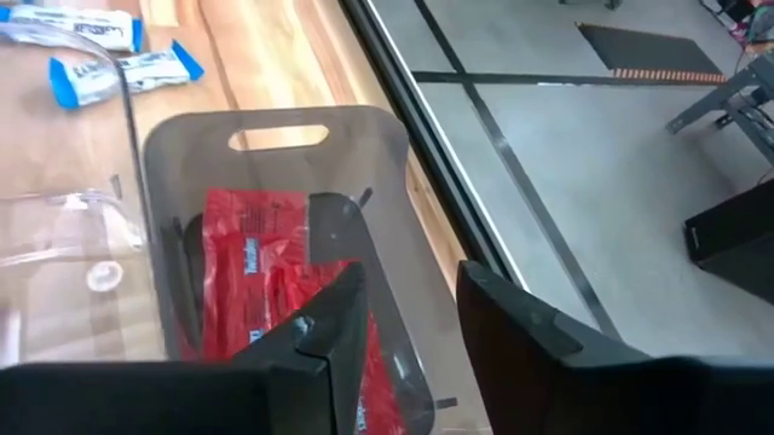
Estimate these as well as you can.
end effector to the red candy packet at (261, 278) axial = 10.7 centimeters
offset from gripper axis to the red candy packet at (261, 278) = left: 8.3 centimeters; down: 6.0 centimeters
